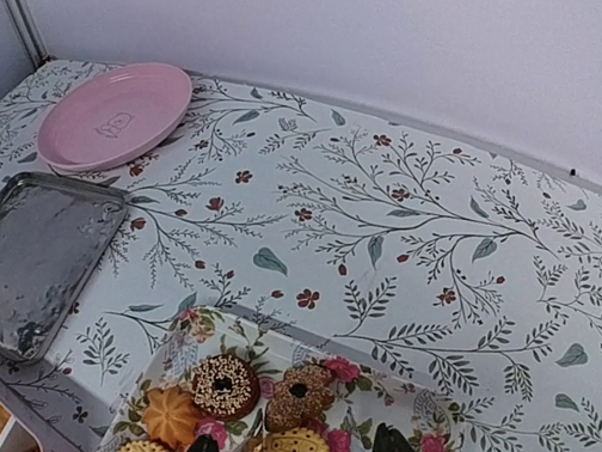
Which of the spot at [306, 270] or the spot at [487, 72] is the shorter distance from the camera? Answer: the spot at [306, 270]
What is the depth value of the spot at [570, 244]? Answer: 0.320m
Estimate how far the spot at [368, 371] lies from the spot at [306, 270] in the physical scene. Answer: 0.098m
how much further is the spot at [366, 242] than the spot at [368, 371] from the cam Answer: 0.083m
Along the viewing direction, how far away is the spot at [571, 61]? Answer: 0.310m
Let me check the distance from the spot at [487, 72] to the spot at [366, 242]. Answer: 0.220m
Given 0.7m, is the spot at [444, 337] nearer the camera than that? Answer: yes
